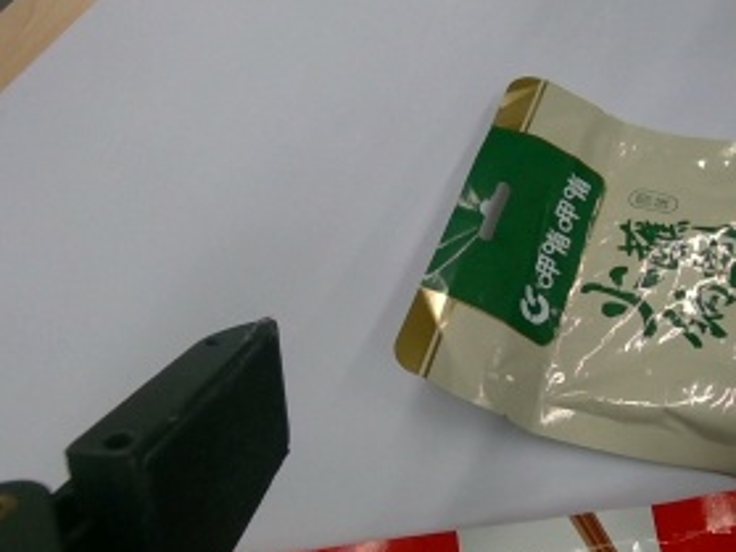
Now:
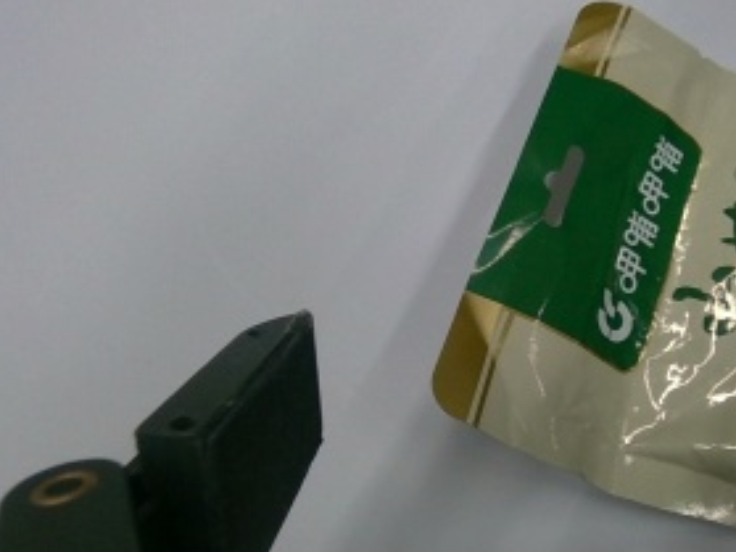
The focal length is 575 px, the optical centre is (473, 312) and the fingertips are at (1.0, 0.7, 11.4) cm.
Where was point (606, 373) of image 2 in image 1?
[527, 345]
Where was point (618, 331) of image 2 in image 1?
[538, 315]
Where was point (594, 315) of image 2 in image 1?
[518, 304]
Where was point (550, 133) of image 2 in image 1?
[484, 174]
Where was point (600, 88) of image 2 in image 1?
[524, 140]
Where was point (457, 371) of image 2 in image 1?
[412, 341]
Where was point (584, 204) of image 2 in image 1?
[510, 224]
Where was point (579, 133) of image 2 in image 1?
[506, 173]
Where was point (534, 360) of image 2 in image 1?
[471, 335]
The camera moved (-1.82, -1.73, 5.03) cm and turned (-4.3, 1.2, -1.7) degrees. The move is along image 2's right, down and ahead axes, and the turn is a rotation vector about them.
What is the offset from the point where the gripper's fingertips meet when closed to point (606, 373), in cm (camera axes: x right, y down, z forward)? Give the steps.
Match in image 1: (527, 345)
Lens distortion: small
With the camera's turn undone = (527, 345) rotated by (4.3, -1.2, 1.7) degrees = (514, 303)
Shift in x = 514 − 606 = -92 px
Pixels from centre = 514 − 473 = 41 px
Depth = (focal length × move right − pixels from centre × move ahead) / shift = (575 × (-1.82) − 41 × 5.03) / (-92) = (-1046.5 − 206.23) / (-92) = -1252.73 / (-92) = 13.6 cm
Right of the camera = (x − centre x) × depth / focal length = (606 − 473) × 13.6 / 575 = 3.1 cm
Down from the camera = (y − centre y) × depth / focal length = (373 − 312) × 13.6 / 575 = 1.4 cm
From the fingertips = (right, down, depth) − fingertips = (3.1, 1.4, 13.6) − (1.0, 0.7, 11.4) = (2.1, 0.7, 2.2) cm
Between the fingers? no
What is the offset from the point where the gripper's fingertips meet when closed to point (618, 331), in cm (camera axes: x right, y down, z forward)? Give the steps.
Match in image 1: (538, 315)
Lens distortion: small
With the camera's turn undone = (538, 315) rotated by (4.3, -1.2, 1.7) degrees = (526, 274)
Shift in x = 526 − 618 = -92 px
Pixels from centre = 526 − 473 = 53 px
Depth = (focal length × move right − pixels from centre × move ahead) / shift = (575 × (-1.82) − 53 × 5.03) / (-92) = (-1046.5 − 266.59) / (-92) = -1313.09 / (-92) = 14.3 cm
Right of the camera = (x − centre x) × depth / focal length = (618 − 473) × 14.3 / 575 = 3.6 cm
Down from the camera = (y − centre y) × depth / focal length = (331 − 312) × 14.3 / 575 = 0.5 cm
From the fingertips = (right, down, depth) − fingertips = (3.6, 0.5, 14.3) − (1.0, 0.7, 11.4) = (2.6, -0.2, 2.9) cm
Between the fingers? no
